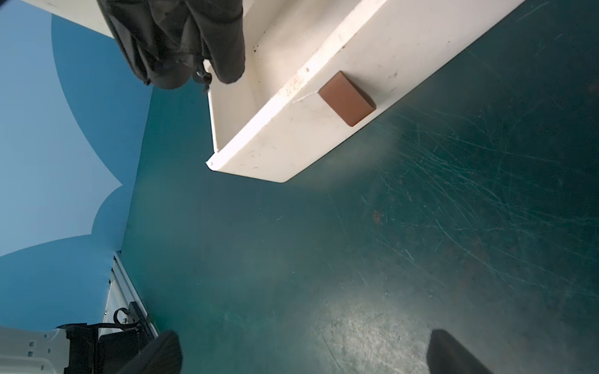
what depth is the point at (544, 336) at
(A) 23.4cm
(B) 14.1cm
B
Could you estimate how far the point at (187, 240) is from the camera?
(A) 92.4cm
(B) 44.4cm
B
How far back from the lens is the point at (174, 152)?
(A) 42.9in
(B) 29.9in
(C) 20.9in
C
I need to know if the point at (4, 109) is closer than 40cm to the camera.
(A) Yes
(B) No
B
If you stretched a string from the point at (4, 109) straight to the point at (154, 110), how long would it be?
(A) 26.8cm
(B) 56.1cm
A
